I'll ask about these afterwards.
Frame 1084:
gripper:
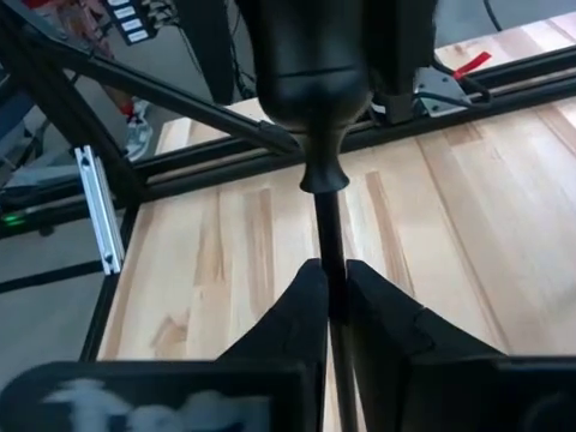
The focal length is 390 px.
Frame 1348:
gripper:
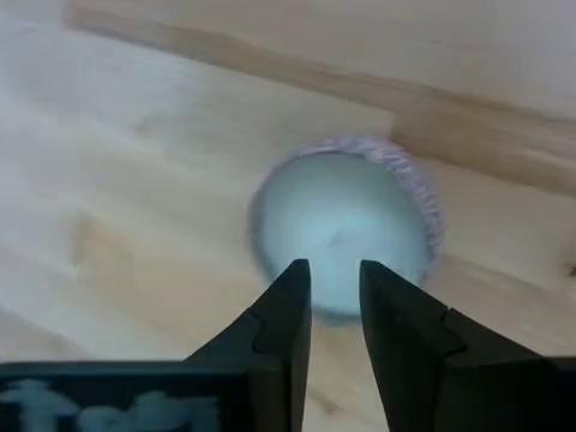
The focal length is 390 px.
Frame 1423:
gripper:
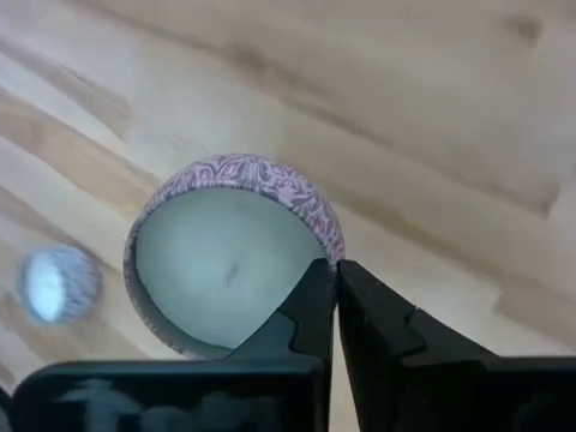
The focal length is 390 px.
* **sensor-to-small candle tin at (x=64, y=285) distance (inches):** 12.2
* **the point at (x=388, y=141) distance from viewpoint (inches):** 9.1
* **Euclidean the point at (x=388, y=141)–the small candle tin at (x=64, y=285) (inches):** 10.5
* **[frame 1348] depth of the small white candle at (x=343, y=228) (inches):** 4.9
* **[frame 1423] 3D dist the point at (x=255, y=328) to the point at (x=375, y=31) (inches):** 7.7
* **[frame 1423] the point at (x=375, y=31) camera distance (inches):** 9.1
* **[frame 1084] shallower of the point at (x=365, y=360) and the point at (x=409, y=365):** point at (x=409, y=365)
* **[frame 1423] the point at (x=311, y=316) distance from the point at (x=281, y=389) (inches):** 1.5
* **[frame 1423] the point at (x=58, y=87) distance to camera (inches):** 13.8
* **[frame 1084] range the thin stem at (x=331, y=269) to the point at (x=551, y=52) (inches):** 21.7
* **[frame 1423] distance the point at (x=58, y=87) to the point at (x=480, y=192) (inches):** 13.9
